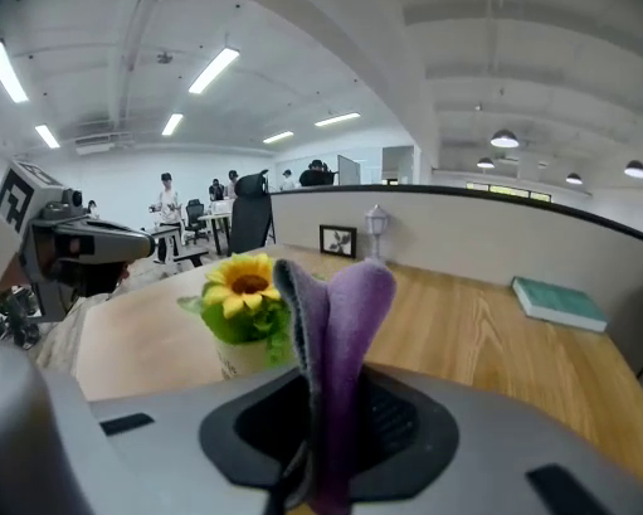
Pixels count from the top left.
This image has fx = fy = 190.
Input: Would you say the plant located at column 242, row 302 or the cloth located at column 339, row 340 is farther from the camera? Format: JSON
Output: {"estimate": "plant"}
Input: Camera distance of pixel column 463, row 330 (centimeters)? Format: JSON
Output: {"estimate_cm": 27.6}
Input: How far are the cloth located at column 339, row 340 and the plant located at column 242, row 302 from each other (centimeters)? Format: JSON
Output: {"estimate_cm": 8.8}
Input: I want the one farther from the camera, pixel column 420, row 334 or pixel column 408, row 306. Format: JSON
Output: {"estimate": "pixel column 408, row 306"}
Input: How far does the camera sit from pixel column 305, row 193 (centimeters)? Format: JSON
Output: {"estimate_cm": 75.4}
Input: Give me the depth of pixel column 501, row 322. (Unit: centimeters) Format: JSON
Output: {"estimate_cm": 27.5}
